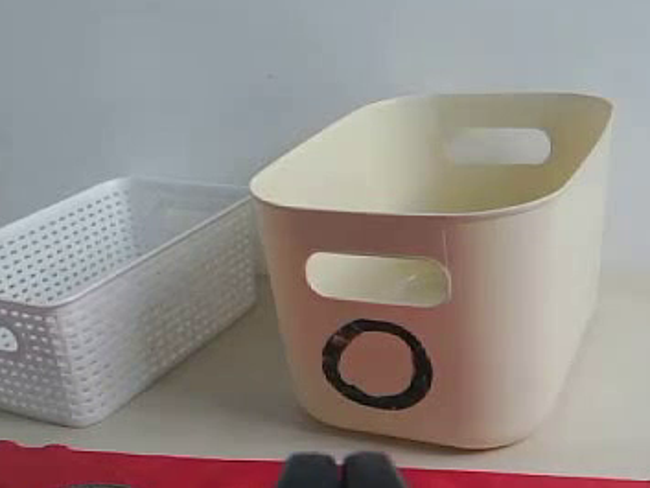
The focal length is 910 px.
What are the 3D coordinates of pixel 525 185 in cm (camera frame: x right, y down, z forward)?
(14.5, -4.3, 65.7)

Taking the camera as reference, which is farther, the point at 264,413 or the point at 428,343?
the point at 264,413

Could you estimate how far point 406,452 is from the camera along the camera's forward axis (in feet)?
1.63

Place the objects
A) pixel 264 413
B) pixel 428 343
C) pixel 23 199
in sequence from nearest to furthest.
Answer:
pixel 428 343 → pixel 264 413 → pixel 23 199

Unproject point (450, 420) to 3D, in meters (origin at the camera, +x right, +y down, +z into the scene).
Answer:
(0.068, 0.096, 0.488)

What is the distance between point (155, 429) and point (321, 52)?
0.985 feet

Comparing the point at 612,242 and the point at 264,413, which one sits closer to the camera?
the point at 264,413

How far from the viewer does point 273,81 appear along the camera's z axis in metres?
0.69

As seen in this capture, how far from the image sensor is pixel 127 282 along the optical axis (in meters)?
0.55

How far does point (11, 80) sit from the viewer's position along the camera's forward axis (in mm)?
740

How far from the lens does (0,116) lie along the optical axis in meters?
0.76

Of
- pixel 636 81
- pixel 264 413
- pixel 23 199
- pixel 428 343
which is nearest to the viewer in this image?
pixel 428 343

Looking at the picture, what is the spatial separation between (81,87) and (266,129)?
15.3cm

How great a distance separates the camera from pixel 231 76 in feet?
2.28

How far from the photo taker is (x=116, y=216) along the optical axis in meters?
0.72

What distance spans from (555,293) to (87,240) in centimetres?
38.4

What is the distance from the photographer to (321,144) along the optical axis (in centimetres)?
56.1

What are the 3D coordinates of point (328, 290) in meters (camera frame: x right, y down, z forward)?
(0.002, 0.029, 0.564)

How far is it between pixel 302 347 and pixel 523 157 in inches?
9.92

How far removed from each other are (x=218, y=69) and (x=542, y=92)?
0.794 ft

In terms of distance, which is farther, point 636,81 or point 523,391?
point 636,81

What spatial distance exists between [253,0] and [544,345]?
34.7 cm

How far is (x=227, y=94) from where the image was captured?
70.2 cm
